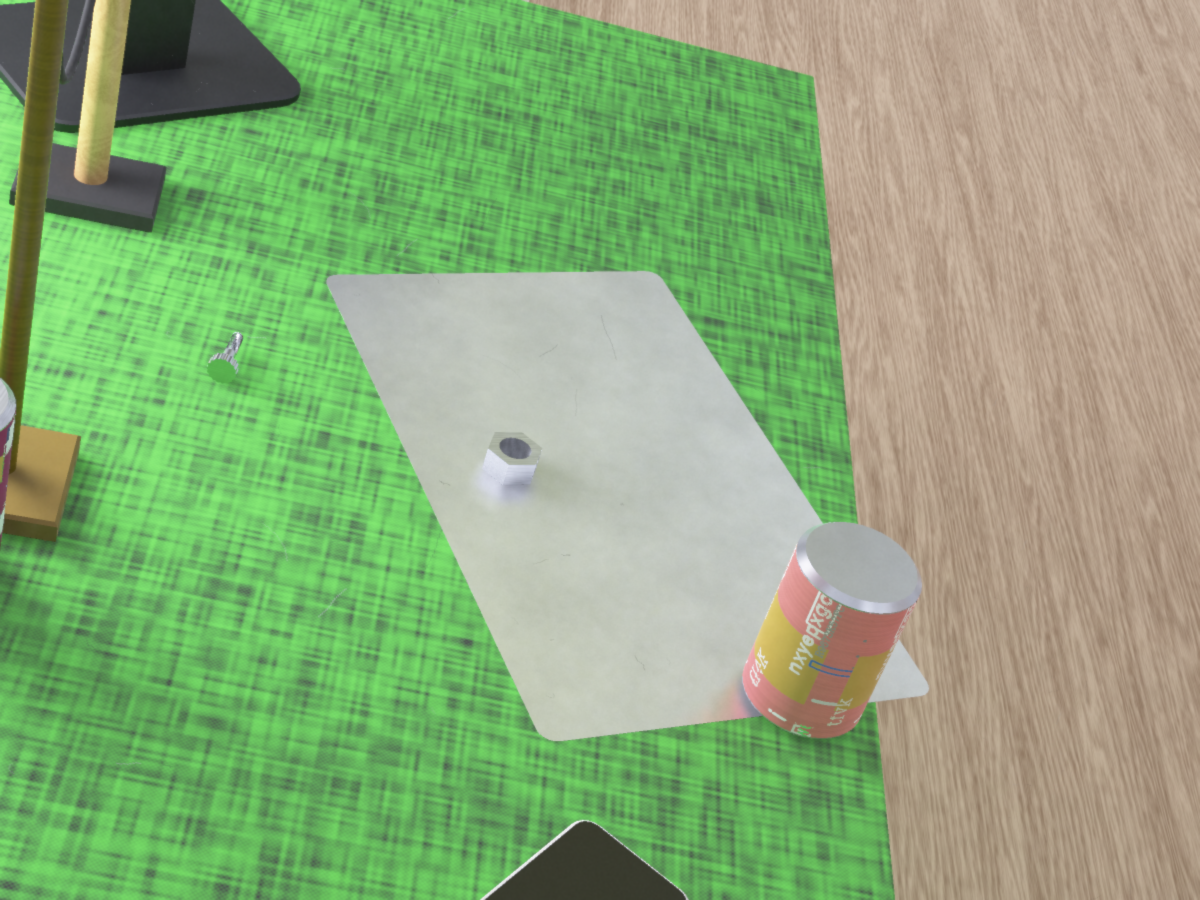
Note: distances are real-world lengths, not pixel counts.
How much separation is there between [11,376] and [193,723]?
217 millimetres

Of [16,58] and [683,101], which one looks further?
[683,101]

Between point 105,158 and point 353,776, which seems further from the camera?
point 105,158

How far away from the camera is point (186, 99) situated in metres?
1.528

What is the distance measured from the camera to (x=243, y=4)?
1685 mm

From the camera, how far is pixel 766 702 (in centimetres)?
117.4

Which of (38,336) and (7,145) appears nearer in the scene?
(38,336)

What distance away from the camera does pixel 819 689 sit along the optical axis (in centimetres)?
115.2

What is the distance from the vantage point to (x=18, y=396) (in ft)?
3.685

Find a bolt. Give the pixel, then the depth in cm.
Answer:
(226,361), 128.3 cm

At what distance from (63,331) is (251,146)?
0.284 metres

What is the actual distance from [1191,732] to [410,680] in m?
1.427

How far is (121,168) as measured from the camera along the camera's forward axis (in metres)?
1.425

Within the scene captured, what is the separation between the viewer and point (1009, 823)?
2123 millimetres

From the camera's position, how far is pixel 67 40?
1549mm

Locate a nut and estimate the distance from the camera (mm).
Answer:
(512,458), 1283 mm

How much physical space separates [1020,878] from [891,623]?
1032 millimetres

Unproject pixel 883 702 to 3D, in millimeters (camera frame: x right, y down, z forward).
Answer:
(308, 275, 2218)

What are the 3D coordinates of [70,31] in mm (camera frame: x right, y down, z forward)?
(-405, -320, 1560)
